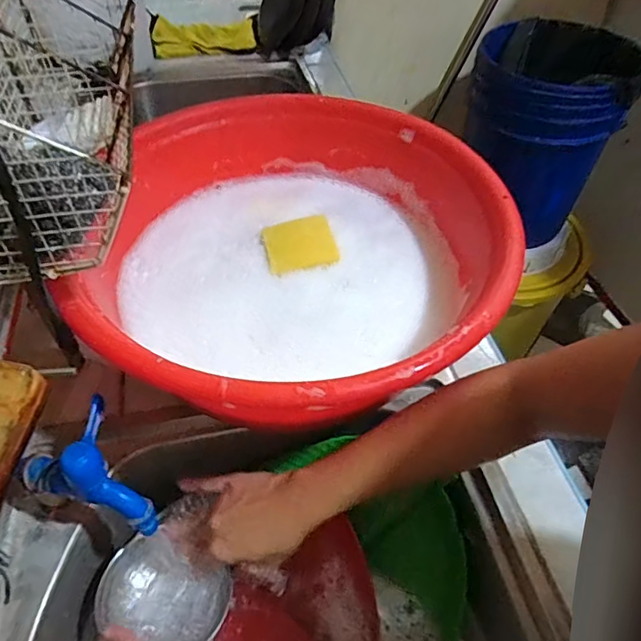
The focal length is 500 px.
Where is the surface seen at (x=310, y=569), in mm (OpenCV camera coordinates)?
(-10, 250, 507)

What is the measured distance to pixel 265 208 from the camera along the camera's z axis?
627 millimetres

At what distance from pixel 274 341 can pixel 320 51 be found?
2.621 ft

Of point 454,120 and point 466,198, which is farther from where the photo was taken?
point 454,120

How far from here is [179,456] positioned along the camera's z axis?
0.489 metres

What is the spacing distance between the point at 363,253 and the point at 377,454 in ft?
0.817

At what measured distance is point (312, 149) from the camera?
0.654 metres

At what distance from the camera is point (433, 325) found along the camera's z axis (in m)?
0.511

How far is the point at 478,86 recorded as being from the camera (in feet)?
3.018

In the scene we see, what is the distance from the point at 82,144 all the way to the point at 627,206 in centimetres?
118.7

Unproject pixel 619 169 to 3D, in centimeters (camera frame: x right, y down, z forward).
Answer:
(67.7, -34.3, 114.4)

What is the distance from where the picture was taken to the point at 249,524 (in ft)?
1.388

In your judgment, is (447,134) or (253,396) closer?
(253,396)

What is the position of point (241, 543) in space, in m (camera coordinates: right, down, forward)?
(-0.066, 0.186, 0.421)

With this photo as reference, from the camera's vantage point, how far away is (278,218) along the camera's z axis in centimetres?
61.6

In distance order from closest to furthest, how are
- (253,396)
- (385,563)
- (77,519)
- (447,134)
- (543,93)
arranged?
1. (253,396)
2. (77,519)
3. (385,563)
4. (447,134)
5. (543,93)

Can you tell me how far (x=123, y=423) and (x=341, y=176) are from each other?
1.316 ft

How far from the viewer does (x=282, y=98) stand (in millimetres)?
620

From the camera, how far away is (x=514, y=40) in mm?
995

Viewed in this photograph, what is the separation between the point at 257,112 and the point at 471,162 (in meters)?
0.274

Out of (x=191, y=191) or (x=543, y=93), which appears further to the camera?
(x=543, y=93)

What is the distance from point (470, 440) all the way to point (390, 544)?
0.173m

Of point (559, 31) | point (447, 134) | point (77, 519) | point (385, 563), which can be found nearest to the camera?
point (77, 519)
